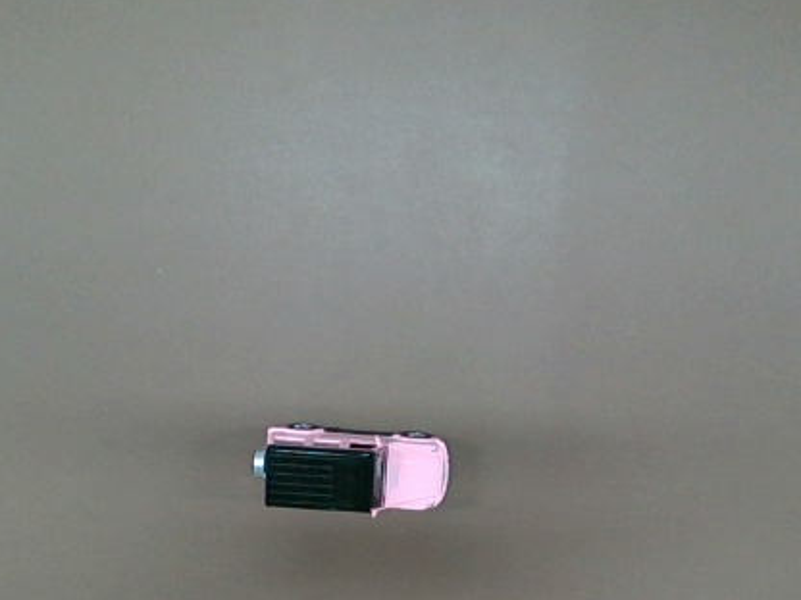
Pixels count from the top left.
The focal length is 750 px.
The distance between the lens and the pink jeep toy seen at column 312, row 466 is 48 centimetres.
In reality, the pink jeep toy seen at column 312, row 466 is 5 centimetres wide.
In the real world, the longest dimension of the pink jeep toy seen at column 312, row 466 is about 13 centimetres.
